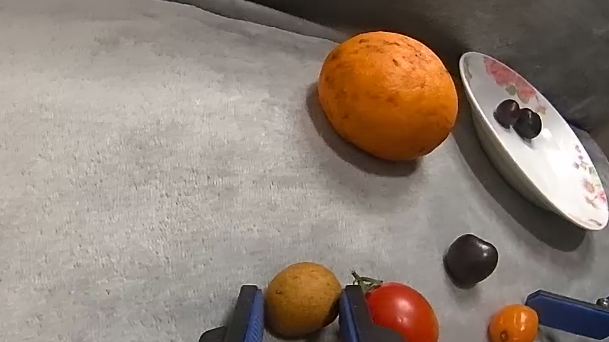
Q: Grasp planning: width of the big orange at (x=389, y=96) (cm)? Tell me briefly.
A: The big orange at (x=389, y=96) is approximately 7.0 centimeters in width.
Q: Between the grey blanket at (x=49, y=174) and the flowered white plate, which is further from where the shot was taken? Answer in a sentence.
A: Between the flowered white plate and the grey blanket at (x=49, y=174), the one lying at greater depth is the flowered white plate.
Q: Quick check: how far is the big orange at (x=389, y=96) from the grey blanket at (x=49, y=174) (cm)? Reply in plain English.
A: Straight-line distance, the big orange at (x=389, y=96) to the grey blanket at (x=49, y=174): 14.1 centimeters.
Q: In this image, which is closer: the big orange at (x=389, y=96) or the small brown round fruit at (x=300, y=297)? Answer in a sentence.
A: In the depth comparison of the big orange at (x=389, y=96) and the small brown round fruit at (x=300, y=297), the closer one is the small brown round fruit.
